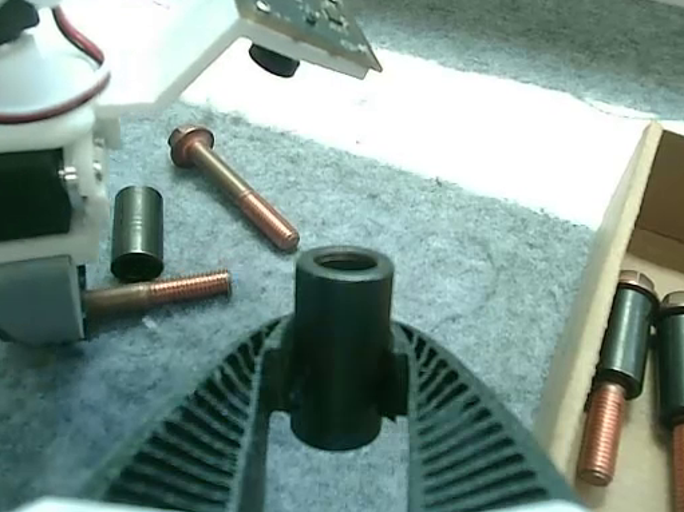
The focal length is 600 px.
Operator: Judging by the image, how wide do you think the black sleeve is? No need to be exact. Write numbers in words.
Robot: Twenty millimetres
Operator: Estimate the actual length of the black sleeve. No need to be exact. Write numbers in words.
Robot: Forty-one millimetres
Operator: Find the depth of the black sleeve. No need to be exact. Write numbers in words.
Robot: One hundred twelve millimetres
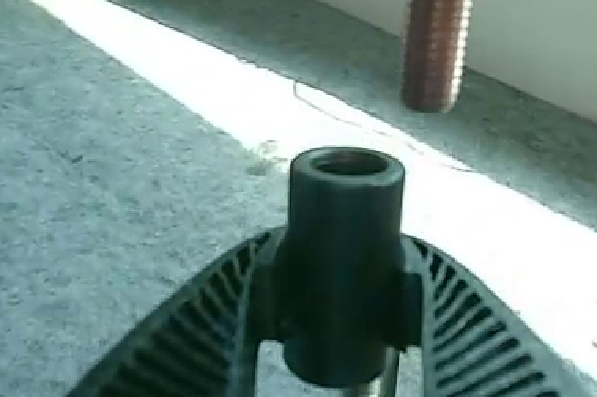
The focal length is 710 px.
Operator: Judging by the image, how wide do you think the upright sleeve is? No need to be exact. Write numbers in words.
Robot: Twenty millimetres
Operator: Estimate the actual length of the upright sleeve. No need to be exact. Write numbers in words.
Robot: Thirty-seven millimetres
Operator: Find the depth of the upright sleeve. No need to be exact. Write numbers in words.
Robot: One hundred four millimetres
